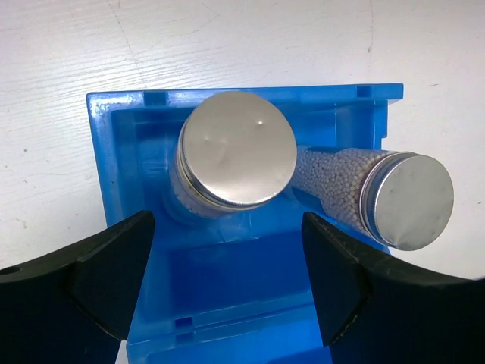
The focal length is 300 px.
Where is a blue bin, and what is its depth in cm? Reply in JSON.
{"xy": [224, 299], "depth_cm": 20.9}
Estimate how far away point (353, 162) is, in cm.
19.5
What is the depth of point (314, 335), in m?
0.354
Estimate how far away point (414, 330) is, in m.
0.056
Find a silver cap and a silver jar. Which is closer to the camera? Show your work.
Silver cap: at (238, 145), depth ≈ 12.5 cm
Silver jar: at (392, 196), depth ≈ 16.6 cm
Compare the depths: 12.5 < 16.6
Answer: silver cap
